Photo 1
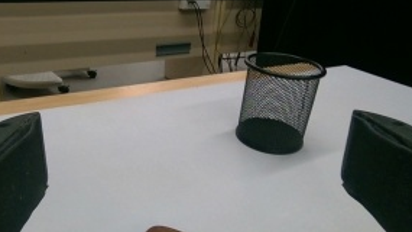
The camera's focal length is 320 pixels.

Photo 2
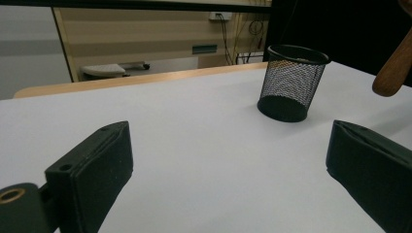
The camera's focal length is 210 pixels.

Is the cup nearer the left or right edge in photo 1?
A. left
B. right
B
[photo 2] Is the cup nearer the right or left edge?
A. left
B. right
B
